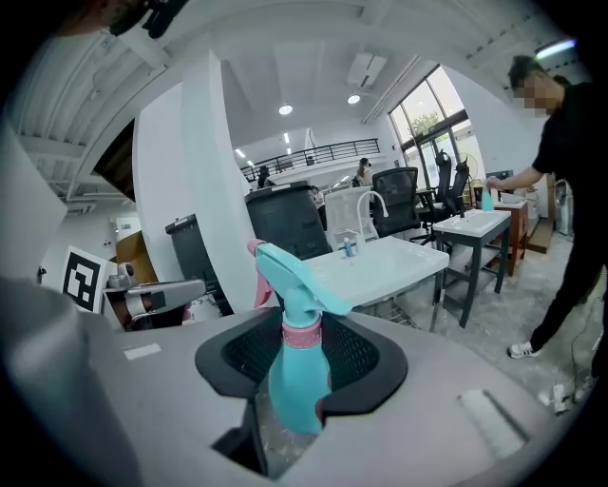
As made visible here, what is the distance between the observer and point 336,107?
15.173ft

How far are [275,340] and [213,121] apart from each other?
973 millimetres

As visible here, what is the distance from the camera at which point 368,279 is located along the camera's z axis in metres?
0.544

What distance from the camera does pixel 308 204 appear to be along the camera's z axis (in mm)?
1052

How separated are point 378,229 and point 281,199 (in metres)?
0.958

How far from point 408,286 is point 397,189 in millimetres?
1028

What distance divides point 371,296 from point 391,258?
11.26 inches

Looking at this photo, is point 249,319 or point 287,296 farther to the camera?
point 287,296

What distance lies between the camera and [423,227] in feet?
5.201

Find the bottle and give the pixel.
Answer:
(296, 380)

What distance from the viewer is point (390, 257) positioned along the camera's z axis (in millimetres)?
659

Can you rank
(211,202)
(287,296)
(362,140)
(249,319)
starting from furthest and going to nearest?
(362,140) → (211,202) → (287,296) → (249,319)

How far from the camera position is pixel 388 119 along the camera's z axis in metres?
4.468

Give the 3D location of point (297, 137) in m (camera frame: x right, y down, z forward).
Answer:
(-0.335, -4.428, 5.518)

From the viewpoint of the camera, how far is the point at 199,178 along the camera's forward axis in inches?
23.97

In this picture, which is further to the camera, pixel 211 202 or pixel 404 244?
pixel 404 244

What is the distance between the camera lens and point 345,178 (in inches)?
234.49

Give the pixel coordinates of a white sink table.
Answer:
(380, 266)

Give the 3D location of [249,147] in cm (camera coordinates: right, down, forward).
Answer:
(-241.9, -390.2, 534.4)
